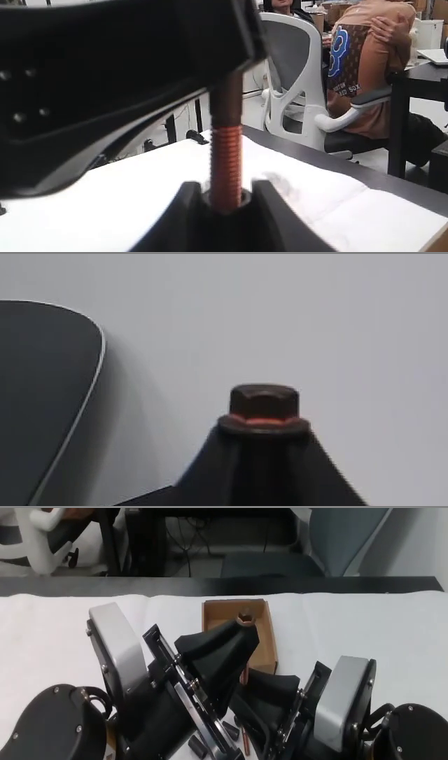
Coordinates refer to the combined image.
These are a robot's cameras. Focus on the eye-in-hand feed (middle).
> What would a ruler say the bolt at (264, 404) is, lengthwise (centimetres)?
About 1.5 cm.
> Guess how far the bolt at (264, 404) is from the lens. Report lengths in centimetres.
About 11.3 cm.
